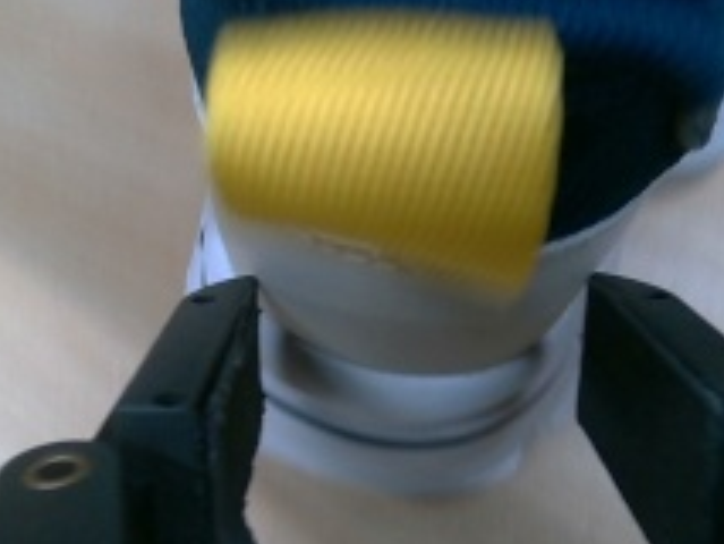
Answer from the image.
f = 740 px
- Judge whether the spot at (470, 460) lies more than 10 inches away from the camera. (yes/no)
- No.
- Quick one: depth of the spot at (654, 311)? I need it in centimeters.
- 8.6 centimeters.
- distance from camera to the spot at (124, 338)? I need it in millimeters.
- 156 millimeters.
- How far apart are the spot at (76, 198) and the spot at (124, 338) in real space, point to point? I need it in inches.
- 1.4 inches.
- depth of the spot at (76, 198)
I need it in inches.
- 6.6 inches.
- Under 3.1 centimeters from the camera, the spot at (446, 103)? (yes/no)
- No.
